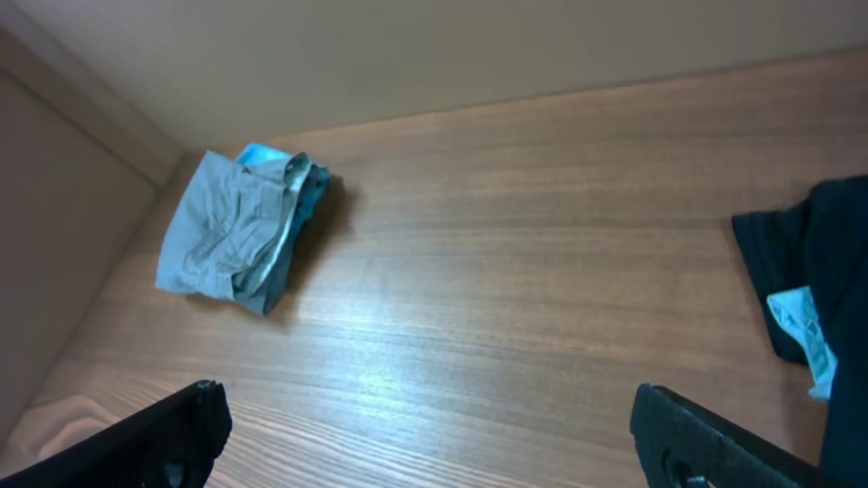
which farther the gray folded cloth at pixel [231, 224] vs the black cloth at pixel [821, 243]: the gray folded cloth
